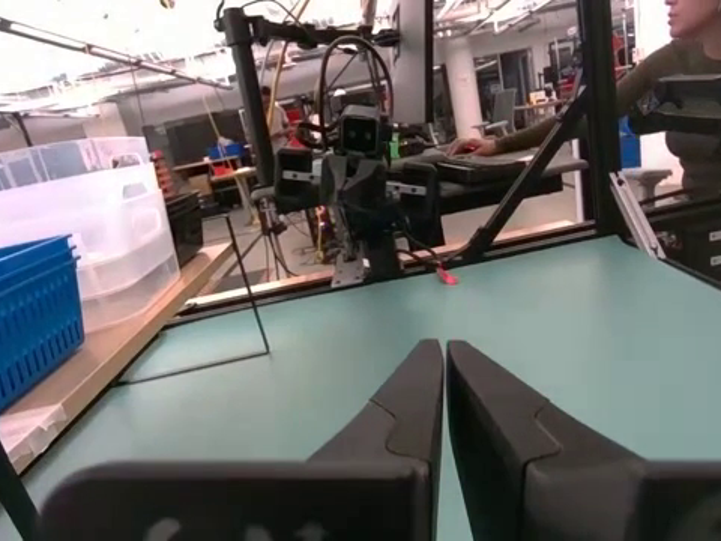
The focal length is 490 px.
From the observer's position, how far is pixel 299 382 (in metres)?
0.433

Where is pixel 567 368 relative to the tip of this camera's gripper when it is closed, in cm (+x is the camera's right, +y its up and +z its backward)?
(13.6, -5.4, -24.5)

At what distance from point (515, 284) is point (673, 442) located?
244 millimetres

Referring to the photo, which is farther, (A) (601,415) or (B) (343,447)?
(A) (601,415)

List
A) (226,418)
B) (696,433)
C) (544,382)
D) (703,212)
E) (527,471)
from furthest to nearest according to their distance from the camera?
(703,212)
(226,418)
(544,382)
(696,433)
(527,471)

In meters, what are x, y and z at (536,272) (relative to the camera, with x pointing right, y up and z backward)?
(0.190, -0.002, -0.509)

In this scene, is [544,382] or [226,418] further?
[226,418]

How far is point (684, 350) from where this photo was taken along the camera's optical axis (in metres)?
0.335

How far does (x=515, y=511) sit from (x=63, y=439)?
49.2 cm

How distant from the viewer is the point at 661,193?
0.730 meters

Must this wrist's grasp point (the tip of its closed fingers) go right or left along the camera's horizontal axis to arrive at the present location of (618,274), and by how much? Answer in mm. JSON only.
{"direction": "right", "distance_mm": 236}

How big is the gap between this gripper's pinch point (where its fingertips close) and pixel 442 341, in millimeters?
330

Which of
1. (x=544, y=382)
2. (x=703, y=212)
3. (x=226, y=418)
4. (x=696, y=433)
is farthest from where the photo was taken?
(x=703, y=212)

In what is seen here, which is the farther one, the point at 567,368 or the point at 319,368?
the point at 319,368

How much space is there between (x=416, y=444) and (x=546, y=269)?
1.608ft

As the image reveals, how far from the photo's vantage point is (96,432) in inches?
17.39

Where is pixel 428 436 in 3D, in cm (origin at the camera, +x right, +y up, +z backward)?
(0.9, -2.2, -6.3)

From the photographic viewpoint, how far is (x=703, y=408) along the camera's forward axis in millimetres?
284

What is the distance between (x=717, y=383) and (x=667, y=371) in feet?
0.099

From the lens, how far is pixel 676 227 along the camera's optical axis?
722 mm

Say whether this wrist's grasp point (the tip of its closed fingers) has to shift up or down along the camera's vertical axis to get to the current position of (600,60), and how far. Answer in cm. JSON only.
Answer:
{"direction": "up", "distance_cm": 31.3}

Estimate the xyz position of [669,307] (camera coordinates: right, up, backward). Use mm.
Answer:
(260, -31, -388)

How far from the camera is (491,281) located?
51.7 cm

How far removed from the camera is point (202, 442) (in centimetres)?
39.0

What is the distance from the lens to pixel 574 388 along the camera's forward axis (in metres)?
0.332

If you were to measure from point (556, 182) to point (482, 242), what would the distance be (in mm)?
205

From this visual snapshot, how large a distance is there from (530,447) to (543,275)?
0.470 meters
